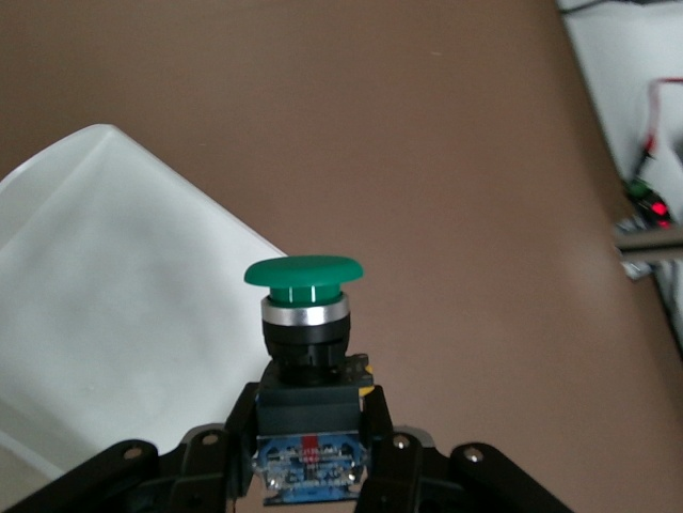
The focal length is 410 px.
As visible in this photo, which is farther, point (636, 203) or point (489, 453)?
point (636, 203)

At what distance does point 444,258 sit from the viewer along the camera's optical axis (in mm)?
498

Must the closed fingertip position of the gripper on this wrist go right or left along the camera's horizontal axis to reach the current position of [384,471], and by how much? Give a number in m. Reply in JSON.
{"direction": "right", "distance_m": 0.021}

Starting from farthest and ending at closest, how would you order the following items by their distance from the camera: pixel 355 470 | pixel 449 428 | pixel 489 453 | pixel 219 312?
pixel 449 428 > pixel 219 312 > pixel 355 470 > pixel 489 453

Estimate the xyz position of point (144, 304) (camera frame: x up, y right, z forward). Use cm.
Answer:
(-4.1, -17.8, 36.7)

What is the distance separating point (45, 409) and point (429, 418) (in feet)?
1.256

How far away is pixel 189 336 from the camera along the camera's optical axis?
0.373m

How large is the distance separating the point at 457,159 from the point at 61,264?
0.434 meters

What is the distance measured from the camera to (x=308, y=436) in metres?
0.134

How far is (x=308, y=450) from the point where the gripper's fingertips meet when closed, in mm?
30

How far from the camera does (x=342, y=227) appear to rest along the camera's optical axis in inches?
18.70

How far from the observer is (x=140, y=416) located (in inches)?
14.21

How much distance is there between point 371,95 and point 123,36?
280mm

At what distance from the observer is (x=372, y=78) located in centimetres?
49.4

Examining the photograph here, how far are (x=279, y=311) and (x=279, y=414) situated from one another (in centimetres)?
3.3

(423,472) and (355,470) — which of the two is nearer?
(423,472)

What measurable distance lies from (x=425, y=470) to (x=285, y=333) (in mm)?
57

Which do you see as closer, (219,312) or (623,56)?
(219,312)

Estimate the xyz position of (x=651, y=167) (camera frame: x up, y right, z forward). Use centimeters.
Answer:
(12.3, 41.8, 55.6)

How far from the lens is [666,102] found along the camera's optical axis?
1.847 ft

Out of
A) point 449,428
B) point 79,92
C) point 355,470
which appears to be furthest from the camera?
point 449,428

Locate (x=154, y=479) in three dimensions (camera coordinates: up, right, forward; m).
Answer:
(-0.057, -0.049, 0.106)

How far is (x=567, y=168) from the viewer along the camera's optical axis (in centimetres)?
53.9

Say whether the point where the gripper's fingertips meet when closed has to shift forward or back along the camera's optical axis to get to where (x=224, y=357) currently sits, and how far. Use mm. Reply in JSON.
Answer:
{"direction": "forward", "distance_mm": 214}

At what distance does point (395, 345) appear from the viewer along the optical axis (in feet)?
1.572

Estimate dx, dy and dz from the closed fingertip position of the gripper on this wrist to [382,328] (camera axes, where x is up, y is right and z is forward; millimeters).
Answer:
(-22, 55, 314)

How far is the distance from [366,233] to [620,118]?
15.41 inches
